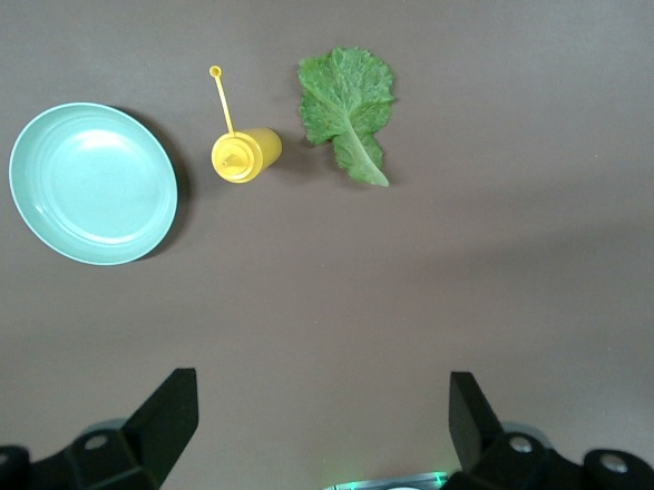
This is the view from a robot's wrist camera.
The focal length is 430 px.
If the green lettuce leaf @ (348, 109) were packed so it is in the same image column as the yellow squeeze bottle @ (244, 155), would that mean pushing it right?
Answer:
No.
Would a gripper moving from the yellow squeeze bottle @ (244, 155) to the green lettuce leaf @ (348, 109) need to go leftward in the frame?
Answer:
No.
